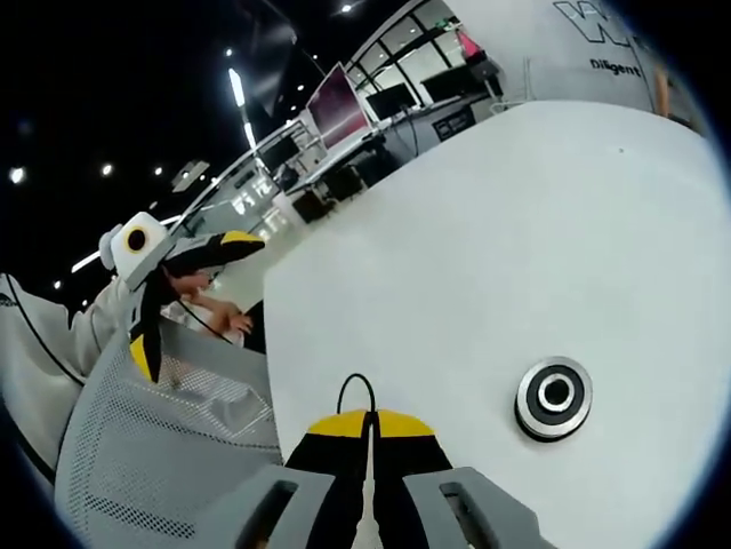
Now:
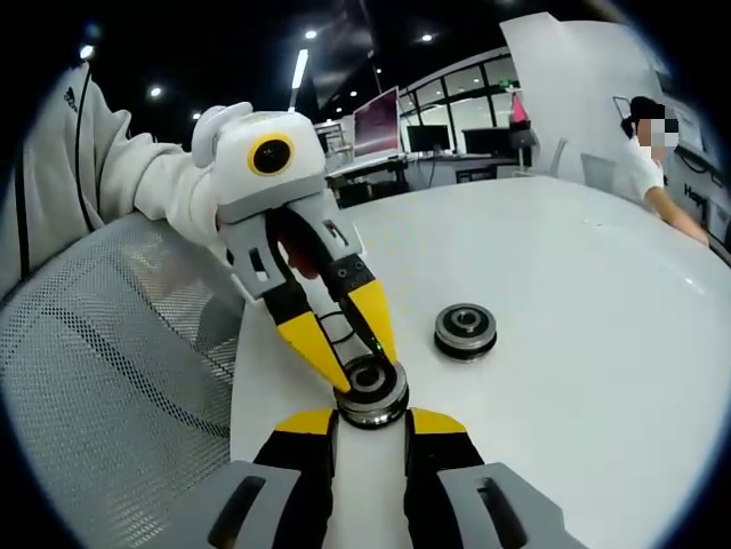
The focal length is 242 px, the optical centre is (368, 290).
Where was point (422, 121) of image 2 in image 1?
[377, 88]
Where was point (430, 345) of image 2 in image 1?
[511, 420]
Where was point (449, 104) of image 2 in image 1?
[397, 62]
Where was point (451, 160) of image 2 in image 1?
[423, 115]
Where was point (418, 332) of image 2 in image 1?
[492, 402]
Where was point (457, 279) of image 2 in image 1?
[514, 292]
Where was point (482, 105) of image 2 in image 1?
[429, 52]
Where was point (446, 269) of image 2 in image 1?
[493, 278]
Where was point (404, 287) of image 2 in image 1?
[452, 325]
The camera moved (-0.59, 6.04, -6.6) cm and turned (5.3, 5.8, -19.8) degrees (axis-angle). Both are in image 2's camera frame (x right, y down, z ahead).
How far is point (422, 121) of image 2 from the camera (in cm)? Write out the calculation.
In image 1: (377, 88)
Lens distortion: too large to triangulate
Depth by eye: about 350.3 cm
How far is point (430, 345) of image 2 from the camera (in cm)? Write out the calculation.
In image 1: (511, 420)
Lens distortion: too large to triangulate
Depth by eye: about 16.4 cm
